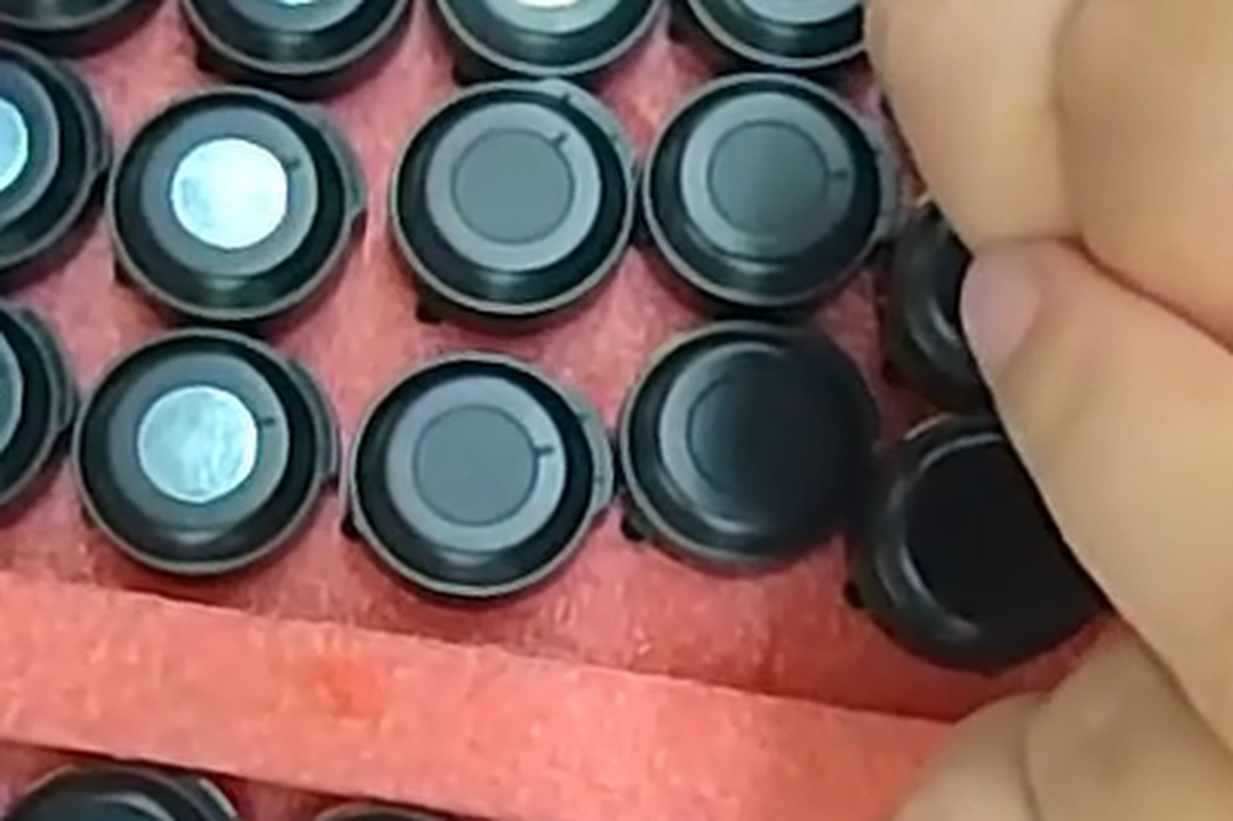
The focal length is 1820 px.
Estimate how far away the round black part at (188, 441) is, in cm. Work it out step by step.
Edges: (74, 455), (336, 455)
Real size ≈ 3.2 cm
Apparent size = 336 - 74 = 262 px
Distance from the camera = focal length * real size / apparent size = 1820 * 3.2 / 262 = 22.2 cm
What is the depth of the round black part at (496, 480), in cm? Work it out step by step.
Edges: (347, 484), (613, 484)
Real size ≈ 3.2 cm
Apparent size = 613 - 347 = 266 px
Distance from the camera = focal length * real size / apparent size = 1820 * 3.2 / 266 = 21.9 cm
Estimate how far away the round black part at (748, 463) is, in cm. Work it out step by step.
Edges: (619, 445), (876, 445)
Real size ≈ 3.1 cm
Apparent size = 876 - 619 = 257 px
Distance from the camera = focal length * real size / apparent size = 1820 * 3.1 / 257 = 22.0 cm
